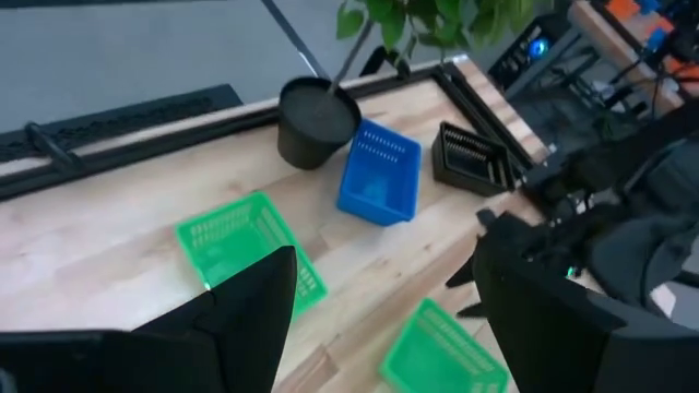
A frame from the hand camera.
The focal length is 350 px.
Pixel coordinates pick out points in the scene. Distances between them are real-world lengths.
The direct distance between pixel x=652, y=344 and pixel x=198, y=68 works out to 188.2 centimetres.
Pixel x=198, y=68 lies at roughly 164.6 centimetres from the camera.
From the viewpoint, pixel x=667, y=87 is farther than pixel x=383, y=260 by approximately 99.9 centimetres.
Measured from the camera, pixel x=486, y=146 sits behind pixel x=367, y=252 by 17.7 centimetres.
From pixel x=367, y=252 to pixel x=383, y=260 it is 2.8 centimetres.
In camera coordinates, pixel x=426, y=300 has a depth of 46.3 centimetres.
